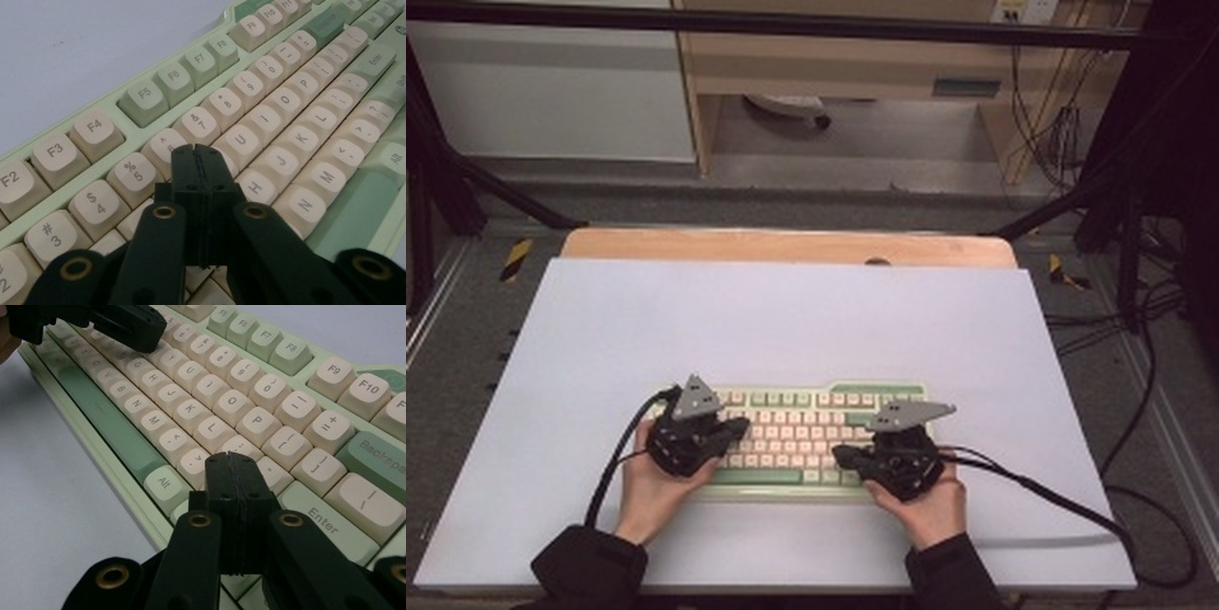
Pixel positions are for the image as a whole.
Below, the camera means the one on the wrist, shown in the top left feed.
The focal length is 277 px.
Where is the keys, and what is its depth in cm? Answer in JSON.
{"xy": [251, 184], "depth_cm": 11.6}
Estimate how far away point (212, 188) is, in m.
0.07
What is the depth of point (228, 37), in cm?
15.5
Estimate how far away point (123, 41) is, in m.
0.21
